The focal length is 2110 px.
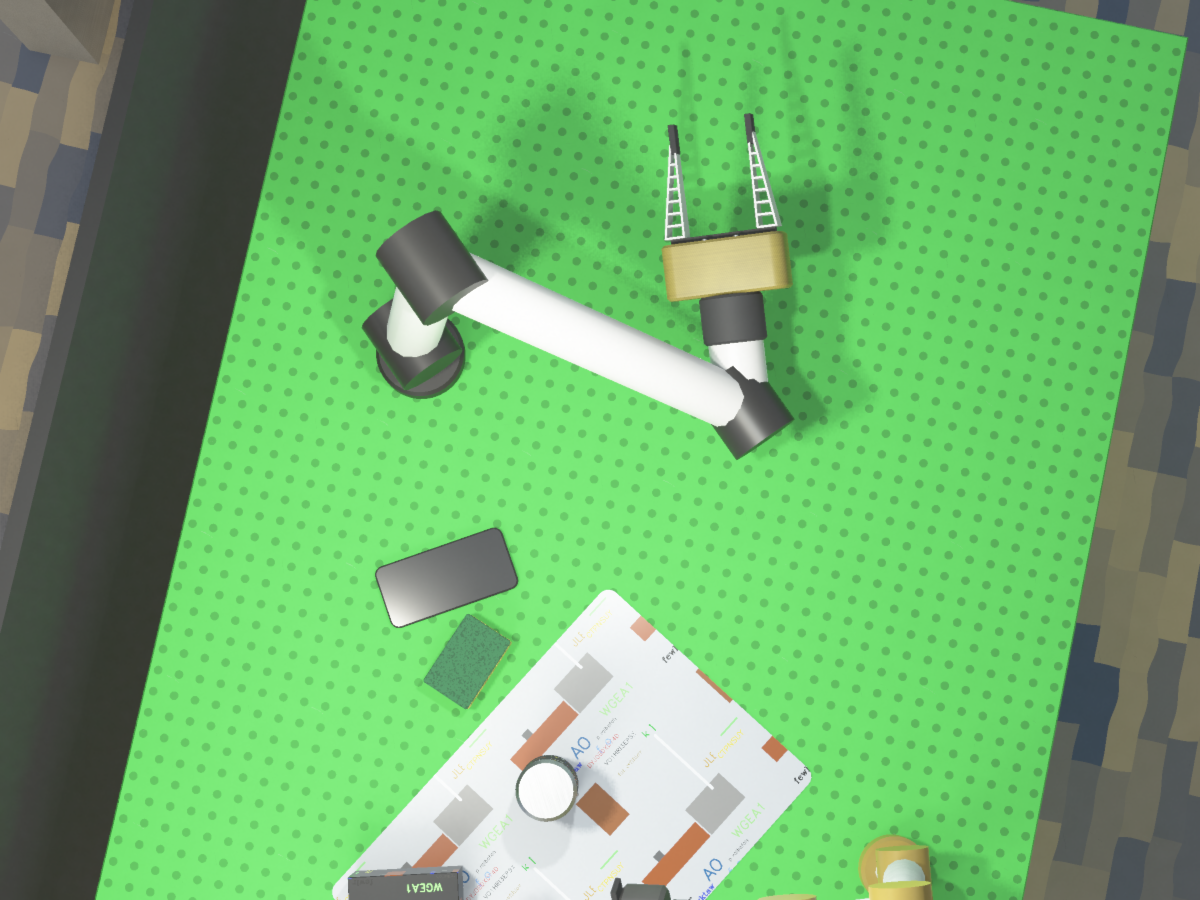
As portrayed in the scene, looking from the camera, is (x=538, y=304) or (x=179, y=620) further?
(x=179, y=620)

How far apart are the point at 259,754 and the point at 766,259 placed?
795 mm

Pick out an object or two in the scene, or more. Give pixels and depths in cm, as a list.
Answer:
- can (547, 788): 225.1 cm
- phone (446, 577): 238.9 cm

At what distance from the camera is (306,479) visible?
2409mm

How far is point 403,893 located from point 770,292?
790 mm

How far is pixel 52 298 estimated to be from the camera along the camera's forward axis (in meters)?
3.184

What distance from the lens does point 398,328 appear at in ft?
7.150

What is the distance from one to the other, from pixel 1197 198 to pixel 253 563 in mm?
1603

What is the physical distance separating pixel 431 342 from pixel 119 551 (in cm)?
58.8

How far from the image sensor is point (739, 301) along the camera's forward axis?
2.215 m

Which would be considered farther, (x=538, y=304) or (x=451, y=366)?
(x=451, y=366)

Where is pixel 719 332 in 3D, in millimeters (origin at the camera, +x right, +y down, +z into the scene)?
(126, -123, 2221)

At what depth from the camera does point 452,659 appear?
2.351m

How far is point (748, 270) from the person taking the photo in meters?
2.216

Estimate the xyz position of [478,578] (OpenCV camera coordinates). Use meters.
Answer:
(-0.137, 0.145, 2.389)

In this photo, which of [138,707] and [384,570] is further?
[138,707]

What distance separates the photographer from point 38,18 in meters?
3.012

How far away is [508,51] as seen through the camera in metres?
2.459
